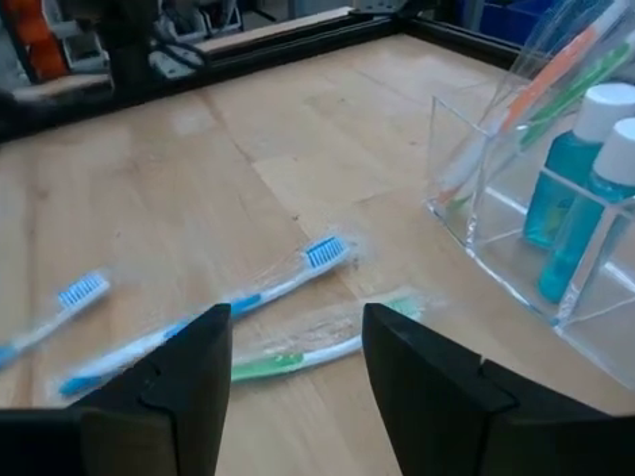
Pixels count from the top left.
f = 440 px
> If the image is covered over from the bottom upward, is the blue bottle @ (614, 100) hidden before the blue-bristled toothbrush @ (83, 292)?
no
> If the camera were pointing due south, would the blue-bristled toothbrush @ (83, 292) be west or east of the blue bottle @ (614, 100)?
east
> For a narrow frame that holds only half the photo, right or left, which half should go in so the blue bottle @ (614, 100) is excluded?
left
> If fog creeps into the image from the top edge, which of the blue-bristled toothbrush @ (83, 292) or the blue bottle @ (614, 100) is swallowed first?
the blue bottle
